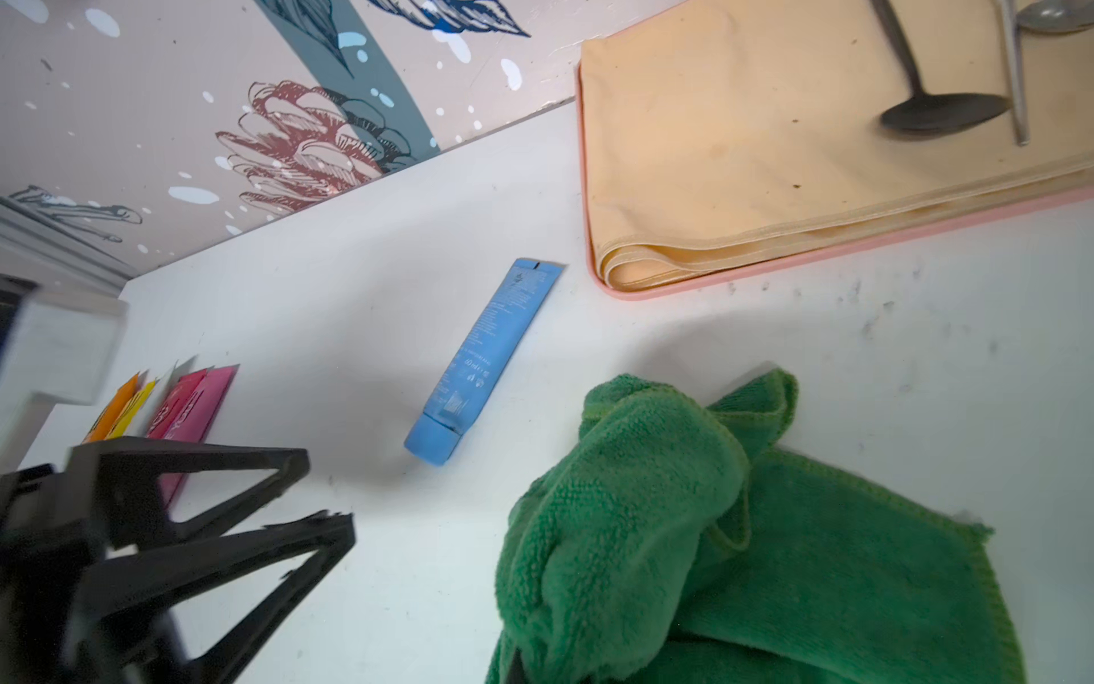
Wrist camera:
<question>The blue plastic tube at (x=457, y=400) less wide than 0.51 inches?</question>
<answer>no</answer>
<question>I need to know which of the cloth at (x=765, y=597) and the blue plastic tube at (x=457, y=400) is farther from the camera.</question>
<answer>The blue plastic tube sits farther back.</answer>
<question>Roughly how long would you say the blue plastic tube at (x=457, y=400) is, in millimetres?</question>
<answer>I make the blue plastic tube at (x=457, y=400) about 147 millimetres.</answer>
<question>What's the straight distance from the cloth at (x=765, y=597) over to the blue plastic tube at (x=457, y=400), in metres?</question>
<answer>It comes to 0.175 metres.</answer>
